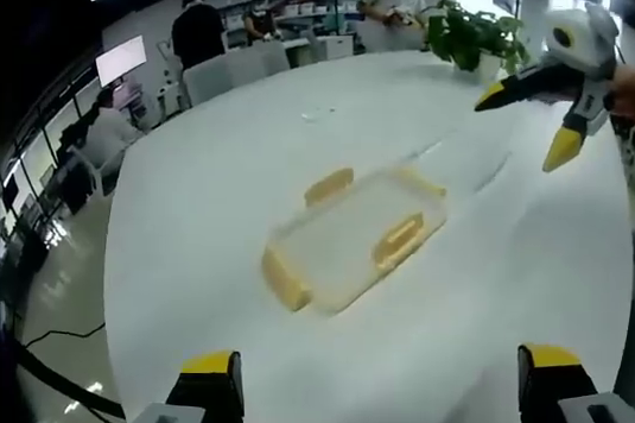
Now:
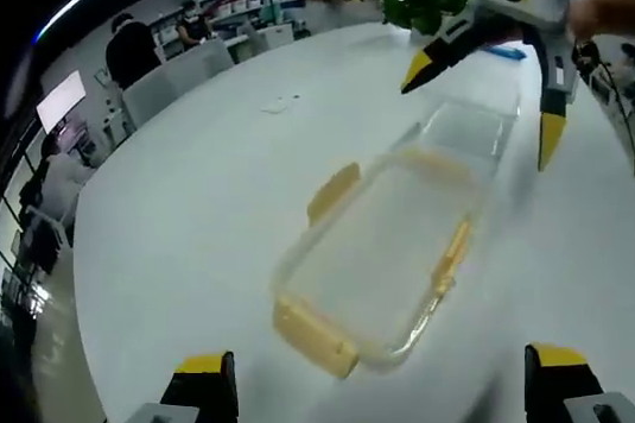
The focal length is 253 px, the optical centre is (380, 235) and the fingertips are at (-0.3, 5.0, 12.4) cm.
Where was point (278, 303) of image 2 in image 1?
[267, 251]
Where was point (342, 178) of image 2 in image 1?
[337, 178]
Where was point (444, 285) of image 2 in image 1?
[386, 264]
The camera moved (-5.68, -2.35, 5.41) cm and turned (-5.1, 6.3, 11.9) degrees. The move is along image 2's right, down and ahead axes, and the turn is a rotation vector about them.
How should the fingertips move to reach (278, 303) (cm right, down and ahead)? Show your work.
Match in image 1: (267, 251)
Lens distortion: small
Without the rotation = (267, 251) rotated by (5.1, -6.3, -11.9) degrees = (237, 256)
Disparity in y = 256 - 303 = -47 px
Pixels from centre = 256 - 235 = 21 px
Depth = (focal length × move down - pixels from centre × move ahead) / disparity = (253 × (-2.35) - 21 × 5.41) / (-47) = (-594.55 - 113.61) / (-47) = -708.16 / (-47) = 15.1 cm
Right of the camera ≈ -6.7 cm
Down from the camera ≈ 4.5 cm
Offset = (right, down, depth) - fingertips = (-6.7, 4.5, 15.1) - (-0.3, 5.0, 12.4) = (-6.4, -0.5, 2.7) cm
Is that point where the fingertips would close? no
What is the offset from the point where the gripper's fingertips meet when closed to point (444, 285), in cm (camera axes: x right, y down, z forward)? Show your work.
Match in image 1: (386, 264)
Lens distortion: small
Without the rotation = (386, 264) rotated by (5.1, -6.3, -11.9) degrees = (362, 243)
Disparity in x = 362 - 444 = -82 px
Pixels from centre = 362 - 380 = -18 px
Depth = (focal length × move right - pixels from centre × move ahead) / disparity = (253 × (-5.68) - (-18) × 5.41) / (-82) = (-1437.04 - (-97.38)) / (-82) = -1339.66 / (-82) = 16.3 cm
Right of the camera ≈ 4.3 cm
Down from the camera ≈ 3.4 cm
Offset = (right, down, depth) - fingertips = (4.3, 3.4, 16.3) - (-0.3, 5.0, 12.4) = (4.6, -1.6, 3.9) cm
Is that point where the fingertips would close? no
